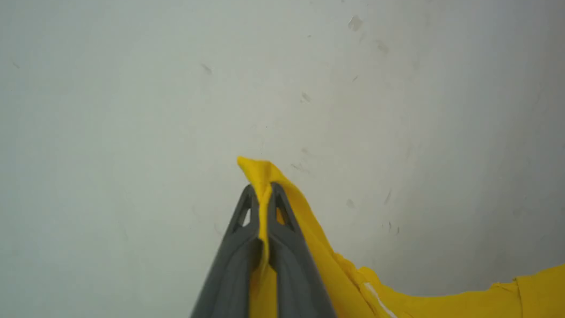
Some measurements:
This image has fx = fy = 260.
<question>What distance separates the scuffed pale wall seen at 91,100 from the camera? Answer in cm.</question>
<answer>Approximately 28.2 centimetres.</answer>
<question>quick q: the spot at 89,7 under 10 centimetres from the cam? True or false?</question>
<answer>False.</answer>
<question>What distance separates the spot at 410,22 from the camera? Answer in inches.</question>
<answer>Approximately 13.3 inches.</answer>
